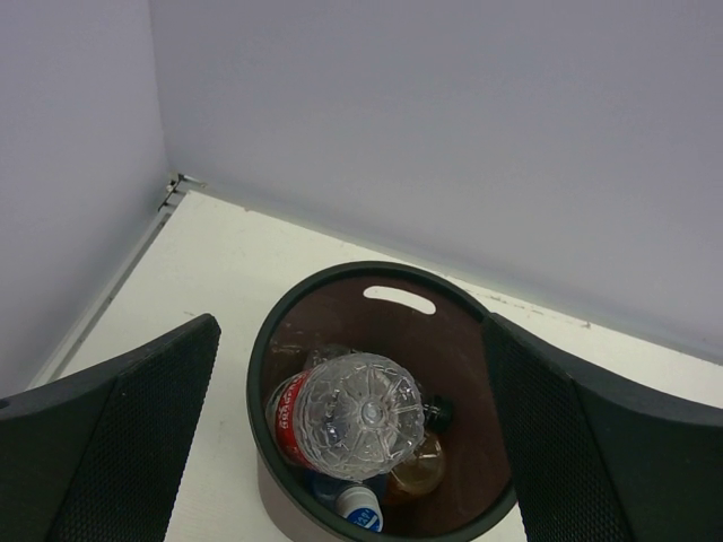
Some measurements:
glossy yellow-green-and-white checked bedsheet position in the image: not visible
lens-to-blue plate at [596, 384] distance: not in frame
